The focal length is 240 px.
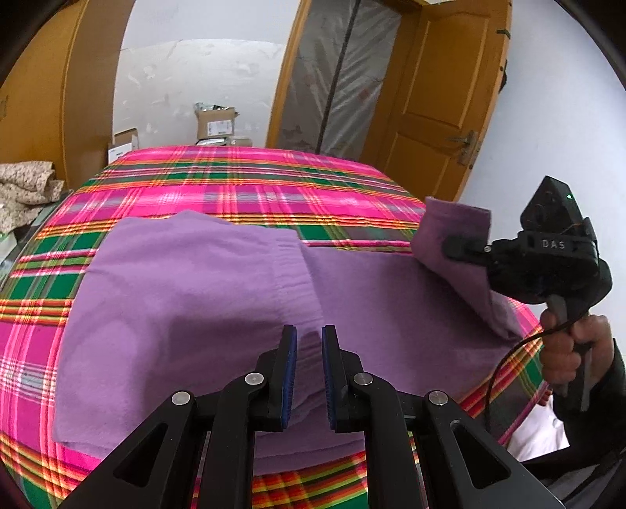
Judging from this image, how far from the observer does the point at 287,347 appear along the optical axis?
0.098 metres

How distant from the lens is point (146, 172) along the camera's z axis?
0.363 m

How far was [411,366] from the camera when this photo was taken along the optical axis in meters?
0.150

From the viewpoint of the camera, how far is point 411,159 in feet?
4.163

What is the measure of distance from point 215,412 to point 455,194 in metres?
1.238

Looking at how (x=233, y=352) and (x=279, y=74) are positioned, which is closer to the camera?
(x=233, y=352)

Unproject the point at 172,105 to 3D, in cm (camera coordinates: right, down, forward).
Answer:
(-75.6, -88.9, 92.2)

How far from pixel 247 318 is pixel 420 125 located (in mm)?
1511

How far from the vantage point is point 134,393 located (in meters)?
0.090

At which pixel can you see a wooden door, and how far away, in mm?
(438, 98), 960 mm

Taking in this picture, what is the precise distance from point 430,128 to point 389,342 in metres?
1.388

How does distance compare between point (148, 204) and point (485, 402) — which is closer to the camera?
point (485, 402)

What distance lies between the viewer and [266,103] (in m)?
1.121

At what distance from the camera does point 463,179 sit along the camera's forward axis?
0.928 m

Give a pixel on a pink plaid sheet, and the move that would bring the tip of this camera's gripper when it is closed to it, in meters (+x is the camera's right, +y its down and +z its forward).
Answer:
(254,176), offset (-0.106, -0.208, 0.289)

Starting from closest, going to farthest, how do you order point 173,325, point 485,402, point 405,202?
point 173,325
point 485,402
point 405,202

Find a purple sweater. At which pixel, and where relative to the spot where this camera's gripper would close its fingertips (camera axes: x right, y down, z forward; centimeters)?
(196, 294), offset (-7.5, -1.9, 1.5)

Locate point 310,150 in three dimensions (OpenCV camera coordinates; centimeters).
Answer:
(-1.0, -90.0, 168.3)

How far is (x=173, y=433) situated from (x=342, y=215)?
13.91 inches

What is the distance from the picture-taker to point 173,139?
41.29 inches
